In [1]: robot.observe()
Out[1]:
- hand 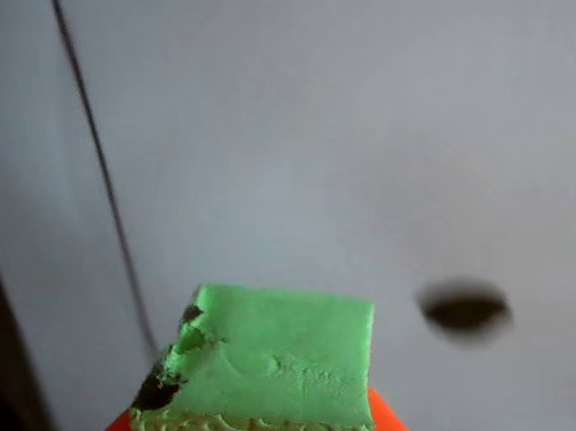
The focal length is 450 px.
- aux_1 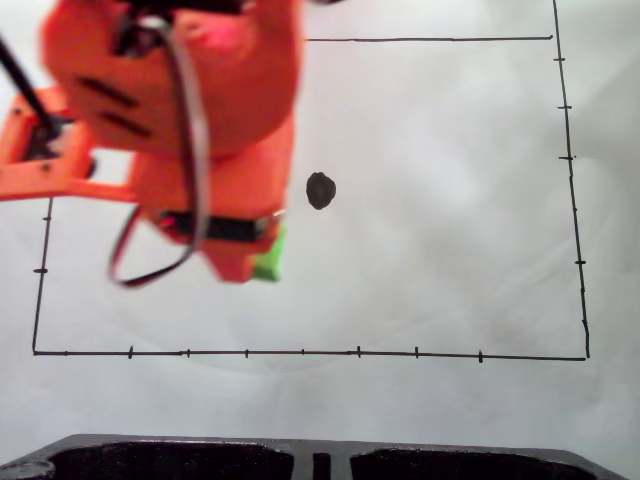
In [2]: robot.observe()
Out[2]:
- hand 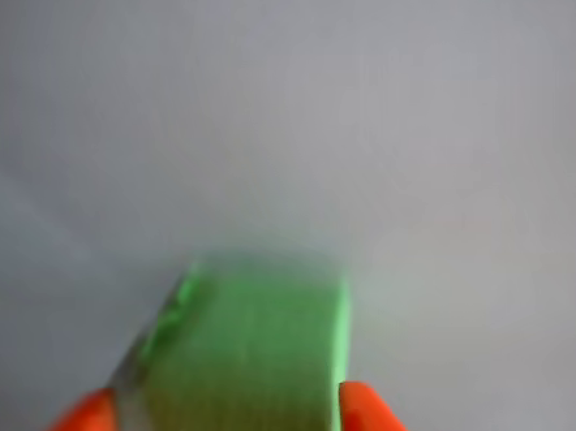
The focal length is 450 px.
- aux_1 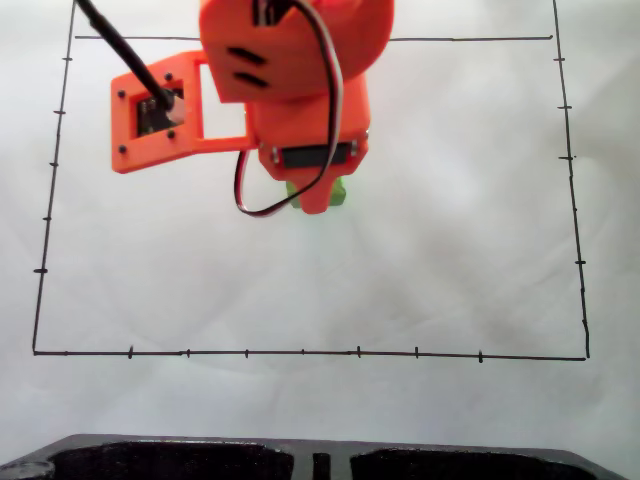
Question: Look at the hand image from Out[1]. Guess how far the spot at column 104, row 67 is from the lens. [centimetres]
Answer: About 12.4 centimeters.

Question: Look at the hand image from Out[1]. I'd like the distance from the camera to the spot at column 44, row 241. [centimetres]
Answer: About 14.6 centimeters.

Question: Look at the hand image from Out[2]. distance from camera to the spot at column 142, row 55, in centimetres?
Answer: About 10.5 centimeters.

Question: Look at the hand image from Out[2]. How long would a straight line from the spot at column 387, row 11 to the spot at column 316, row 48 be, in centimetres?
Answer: About 1.7 centimeters.

